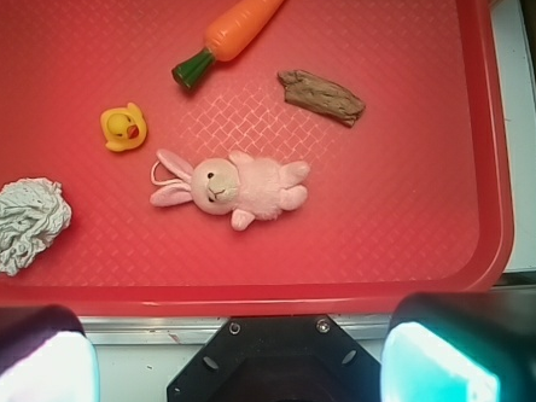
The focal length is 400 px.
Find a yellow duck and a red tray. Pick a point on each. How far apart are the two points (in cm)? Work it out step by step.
Yellow duck: at (122, 126), depth ≈ 27.6 cm
Red tray: at (221, 297), depth ≈ 27.7 cm
Gap across the image ≈ 13.8 cm
Depth gap = 27.7 − 27.6 = 0.1 cm
Straight-line distance = √(gap across the image² + depth gap²) = √(13.8² + 0.1²) = 13.8 cm
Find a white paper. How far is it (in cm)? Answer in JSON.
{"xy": [23, 222], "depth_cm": 27.7}
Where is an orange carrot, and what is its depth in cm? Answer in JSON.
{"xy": [239, 27], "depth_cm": 28.2}
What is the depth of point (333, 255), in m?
0.287
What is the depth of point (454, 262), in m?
0.284
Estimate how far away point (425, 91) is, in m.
0.296
